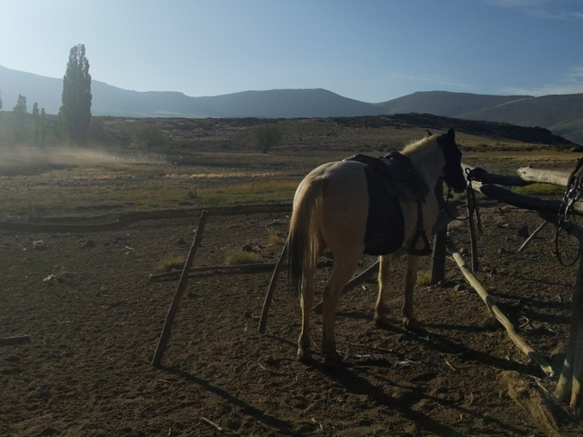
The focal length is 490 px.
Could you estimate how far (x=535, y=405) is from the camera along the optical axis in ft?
13.8

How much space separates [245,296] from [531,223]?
8043 millimetres

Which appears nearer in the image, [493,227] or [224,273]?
[224,273]

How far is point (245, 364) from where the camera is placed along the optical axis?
18.0 feet

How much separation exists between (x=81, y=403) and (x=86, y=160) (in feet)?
187

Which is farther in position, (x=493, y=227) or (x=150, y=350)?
(x=493, y=227)

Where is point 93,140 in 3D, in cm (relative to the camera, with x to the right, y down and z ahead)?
(-2956, -1169, 7316)

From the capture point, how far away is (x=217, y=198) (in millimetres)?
22175

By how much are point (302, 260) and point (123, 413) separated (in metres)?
2.18

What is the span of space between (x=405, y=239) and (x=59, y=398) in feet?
13.2

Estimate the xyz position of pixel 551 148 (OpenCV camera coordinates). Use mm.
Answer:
(35295, -9560, 67618)

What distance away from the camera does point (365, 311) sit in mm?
7332

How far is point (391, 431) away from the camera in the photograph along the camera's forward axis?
403cm

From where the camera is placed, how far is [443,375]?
5.10 metres

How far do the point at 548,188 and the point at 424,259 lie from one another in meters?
12.6

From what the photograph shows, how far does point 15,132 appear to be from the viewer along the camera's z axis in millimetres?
69530

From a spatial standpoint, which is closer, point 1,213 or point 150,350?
point 150,350

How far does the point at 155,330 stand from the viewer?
260 inches

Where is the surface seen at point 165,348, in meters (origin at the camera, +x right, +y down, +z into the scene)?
(-1.47, 1.52, 5.75)

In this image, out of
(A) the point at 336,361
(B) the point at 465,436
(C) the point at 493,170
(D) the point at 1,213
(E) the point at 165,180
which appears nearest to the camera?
(B) the point at 465,436

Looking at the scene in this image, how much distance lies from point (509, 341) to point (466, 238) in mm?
5730

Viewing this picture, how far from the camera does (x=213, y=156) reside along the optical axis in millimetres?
64178

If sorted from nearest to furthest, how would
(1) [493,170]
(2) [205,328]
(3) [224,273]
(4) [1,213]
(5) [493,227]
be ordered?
(2) [205,328]
(3) [224,273]
(5) [493,227]
(4) [1,213]
(1) [493,170]
